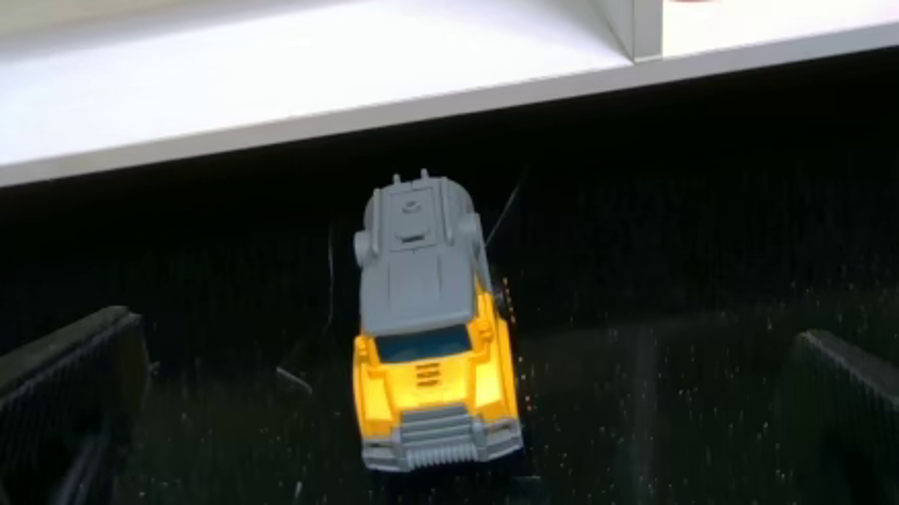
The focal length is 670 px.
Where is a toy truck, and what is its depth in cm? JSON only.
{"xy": [434, 339], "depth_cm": 22.6}
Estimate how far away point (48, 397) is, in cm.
7.6
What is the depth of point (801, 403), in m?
0.093
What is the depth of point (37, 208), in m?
0.464
